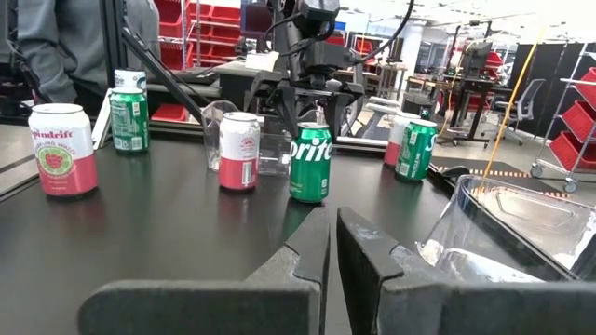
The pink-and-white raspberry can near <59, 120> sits 0.396 meters from the camera.
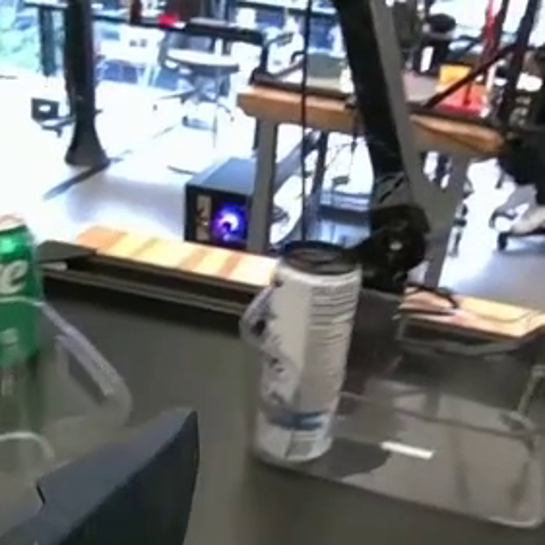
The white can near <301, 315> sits 0.421 meters from the camera.
